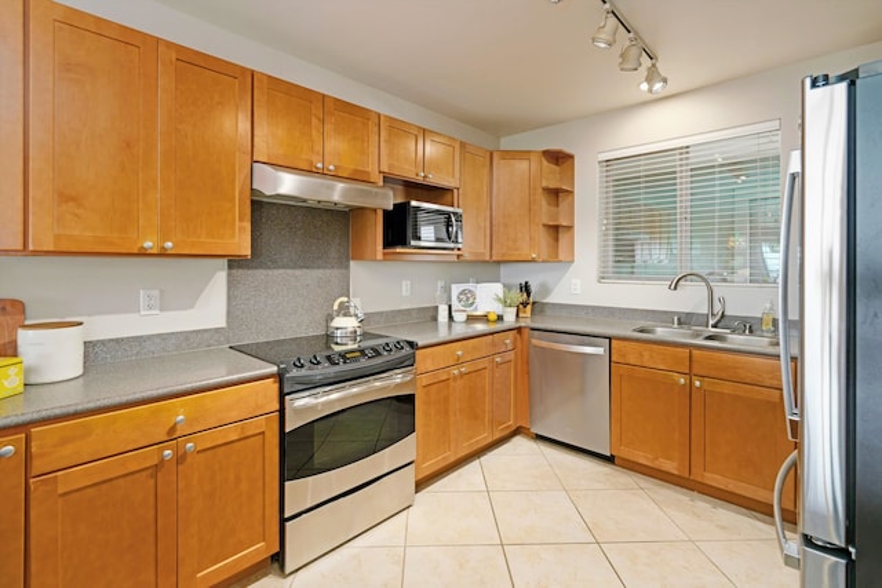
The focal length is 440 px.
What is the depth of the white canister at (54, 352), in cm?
159.1
